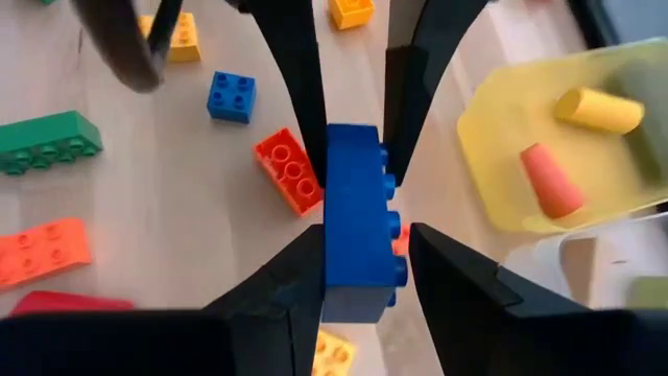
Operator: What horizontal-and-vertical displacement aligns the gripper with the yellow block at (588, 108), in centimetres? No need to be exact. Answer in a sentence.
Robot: Go 22 cm right and 2 cm up.
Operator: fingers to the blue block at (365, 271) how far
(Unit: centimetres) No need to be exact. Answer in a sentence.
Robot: I estimate 2 cm.
